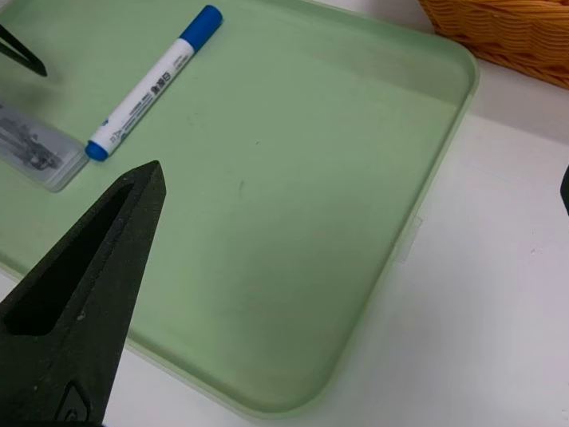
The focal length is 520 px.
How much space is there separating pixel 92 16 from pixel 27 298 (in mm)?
405

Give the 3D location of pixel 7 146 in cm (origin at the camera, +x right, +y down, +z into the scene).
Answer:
(-18.8, -4.6, 36.3)

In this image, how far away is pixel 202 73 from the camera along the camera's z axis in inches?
14.97

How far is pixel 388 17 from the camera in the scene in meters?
0.381

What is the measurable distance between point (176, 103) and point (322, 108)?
0.105m

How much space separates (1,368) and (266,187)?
26.1cm

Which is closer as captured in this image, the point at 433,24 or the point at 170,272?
the point at 170,272

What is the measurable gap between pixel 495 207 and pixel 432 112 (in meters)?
0.077

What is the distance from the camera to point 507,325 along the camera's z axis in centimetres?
26.5

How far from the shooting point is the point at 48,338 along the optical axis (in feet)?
0.243

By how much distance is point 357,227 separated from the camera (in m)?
0.304

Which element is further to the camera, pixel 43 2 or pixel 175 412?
pixel 43 2

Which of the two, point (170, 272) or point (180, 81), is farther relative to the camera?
point (180, 81)

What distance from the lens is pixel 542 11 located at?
252mm

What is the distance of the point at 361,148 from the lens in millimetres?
328

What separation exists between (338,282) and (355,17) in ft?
0.654

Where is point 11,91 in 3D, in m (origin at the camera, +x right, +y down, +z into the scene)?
(-0.207, -0.093, 0.403)

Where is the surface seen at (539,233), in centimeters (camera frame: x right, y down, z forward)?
(14.4, 1.1, 28.5)

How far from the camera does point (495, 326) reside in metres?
0.266

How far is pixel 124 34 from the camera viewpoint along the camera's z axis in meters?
0.413

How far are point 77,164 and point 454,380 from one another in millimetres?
270

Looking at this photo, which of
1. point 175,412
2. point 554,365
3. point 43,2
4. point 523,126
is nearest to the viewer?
point 554,365

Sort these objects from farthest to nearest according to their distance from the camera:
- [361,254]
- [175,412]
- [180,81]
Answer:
[180,81] → [361,254] → [175,412]
